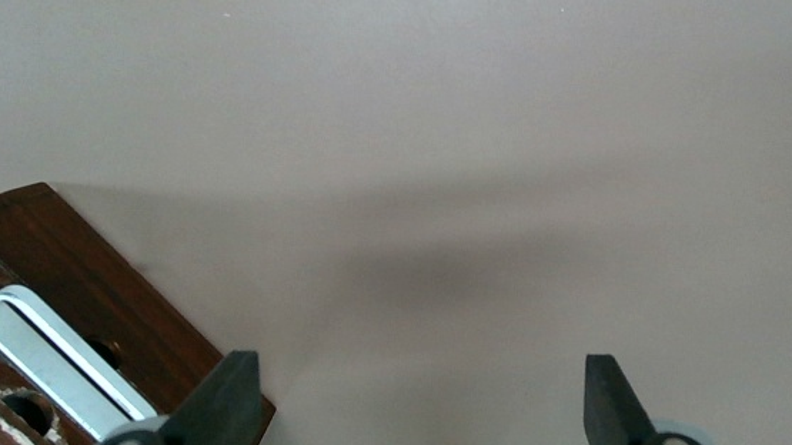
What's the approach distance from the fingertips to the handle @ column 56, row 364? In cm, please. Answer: 25.6 cm
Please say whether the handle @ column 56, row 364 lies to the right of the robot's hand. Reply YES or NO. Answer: NO
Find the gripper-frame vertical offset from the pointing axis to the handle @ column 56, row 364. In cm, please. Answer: down by 15.9 cm
